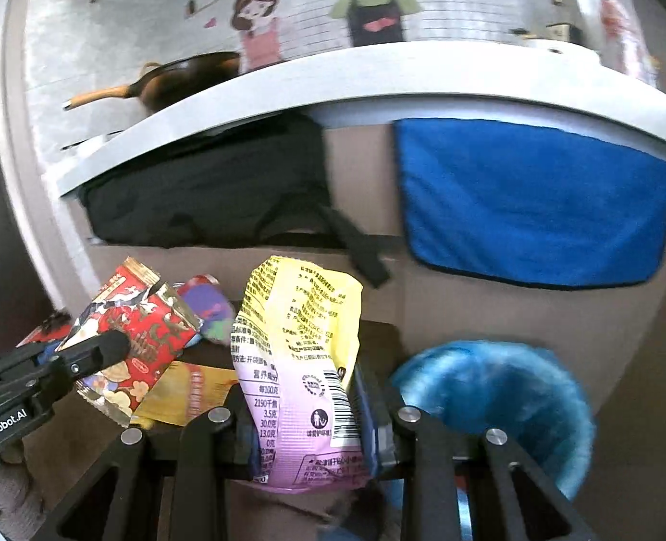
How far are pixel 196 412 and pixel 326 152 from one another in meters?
0.329

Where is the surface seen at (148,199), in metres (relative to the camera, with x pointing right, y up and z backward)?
(-0.318, 0.128, -0.433)

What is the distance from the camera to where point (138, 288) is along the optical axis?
14.6 centimetres

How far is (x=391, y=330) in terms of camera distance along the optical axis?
38.8 centimetres

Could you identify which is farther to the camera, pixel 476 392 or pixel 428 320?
pixel 428 320

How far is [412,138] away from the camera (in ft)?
0.861

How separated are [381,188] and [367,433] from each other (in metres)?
0.275

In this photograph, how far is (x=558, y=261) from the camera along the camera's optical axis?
0.254m

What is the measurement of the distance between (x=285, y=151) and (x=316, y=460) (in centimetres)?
31.7

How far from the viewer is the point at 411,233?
0.312 m

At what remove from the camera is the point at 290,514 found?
0.613 ft

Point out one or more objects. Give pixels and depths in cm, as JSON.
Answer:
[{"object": "blue liner", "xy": [497, 393], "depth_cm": 30.5}, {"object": "yellow packet", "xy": [190, 393], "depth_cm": 30.4}]

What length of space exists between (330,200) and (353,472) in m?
0.288

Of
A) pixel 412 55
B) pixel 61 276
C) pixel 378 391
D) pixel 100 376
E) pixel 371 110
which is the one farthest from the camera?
pixel 61 276

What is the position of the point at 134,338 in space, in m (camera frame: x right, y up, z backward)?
(-0.114, -0.038, -0.140)

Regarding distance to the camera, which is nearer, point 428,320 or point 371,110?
point 371,110

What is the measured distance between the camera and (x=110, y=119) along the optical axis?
2.291 feet

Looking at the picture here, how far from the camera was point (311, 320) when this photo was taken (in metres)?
0.099
